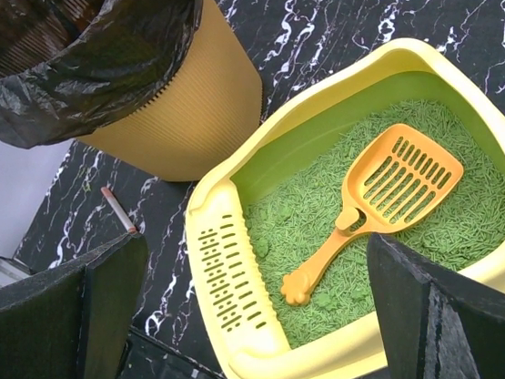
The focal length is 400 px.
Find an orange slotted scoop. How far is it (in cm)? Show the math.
Position in the image: (404, 174)
Edges: (283, 294), (435, 142)
Size in the image = sqrt((435 - 283)^2 + (294 - 142)^2) = 215 px
Physical size ≈ 24.0 cm
Distance from the camera = focal length * physical size / size in the image = 400 * 24.0 / 215 = 44.7 cm
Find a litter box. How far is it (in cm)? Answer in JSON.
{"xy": [276, 373], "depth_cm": 36.0}
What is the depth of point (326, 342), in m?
0.336
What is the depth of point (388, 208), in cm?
45.1
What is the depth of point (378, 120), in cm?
48.7
